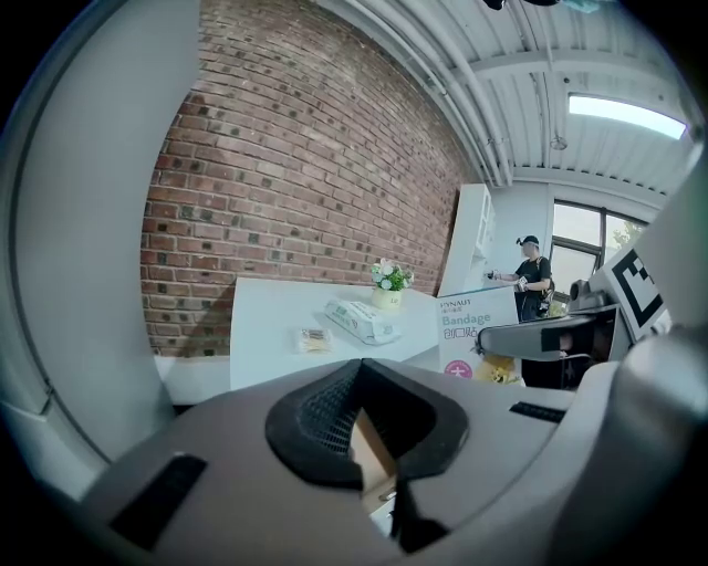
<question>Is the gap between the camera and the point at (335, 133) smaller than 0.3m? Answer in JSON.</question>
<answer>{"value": false}</answer>
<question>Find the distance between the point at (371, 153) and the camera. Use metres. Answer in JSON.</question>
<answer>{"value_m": 0.81}</answer>
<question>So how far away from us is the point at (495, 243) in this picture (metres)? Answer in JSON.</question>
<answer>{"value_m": 2.15}</answer>
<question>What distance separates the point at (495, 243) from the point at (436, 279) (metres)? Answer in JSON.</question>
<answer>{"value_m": 1.51}</answer>
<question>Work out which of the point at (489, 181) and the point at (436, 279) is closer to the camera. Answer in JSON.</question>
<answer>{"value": "point at (436, 279)"}</answer>
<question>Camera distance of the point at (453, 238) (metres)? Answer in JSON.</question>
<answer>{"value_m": 1.55}</answer>
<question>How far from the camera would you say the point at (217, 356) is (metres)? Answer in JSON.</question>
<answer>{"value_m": 0.60}</answer>
